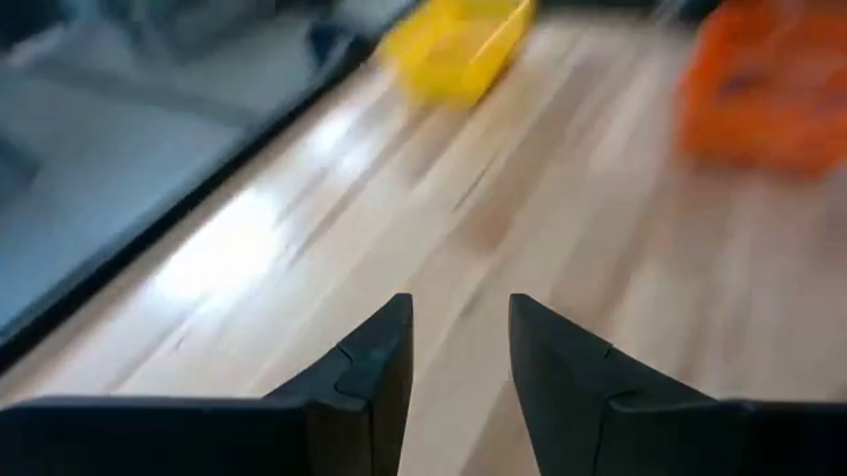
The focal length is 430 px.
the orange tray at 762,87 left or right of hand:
Right.
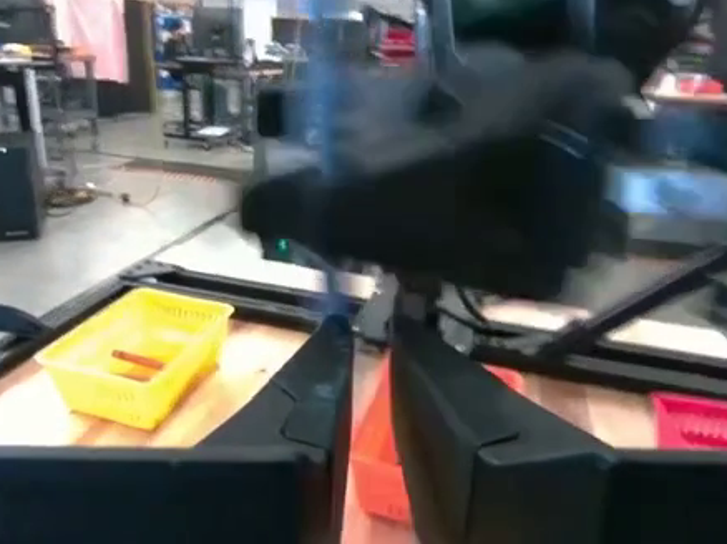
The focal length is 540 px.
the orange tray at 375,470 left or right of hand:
Right.
